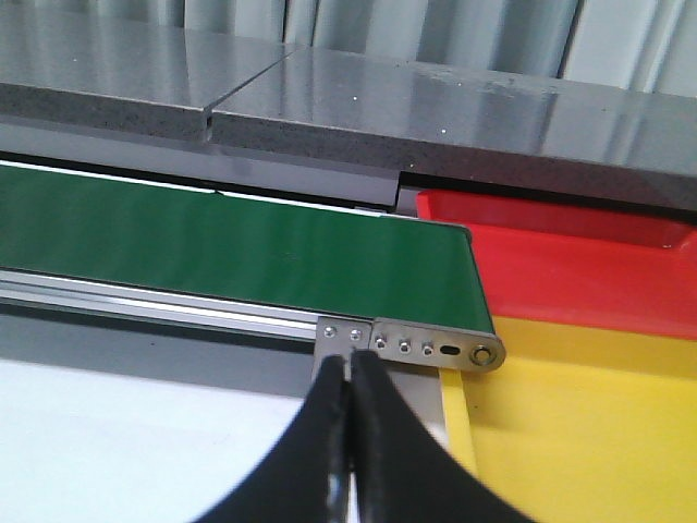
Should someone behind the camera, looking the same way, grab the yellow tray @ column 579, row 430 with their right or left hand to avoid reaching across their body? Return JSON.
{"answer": "right"}
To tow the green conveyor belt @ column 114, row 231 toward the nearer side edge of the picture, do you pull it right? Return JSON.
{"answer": "no"}
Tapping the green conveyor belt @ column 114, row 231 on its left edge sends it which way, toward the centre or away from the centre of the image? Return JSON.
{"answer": "toward the centre"}
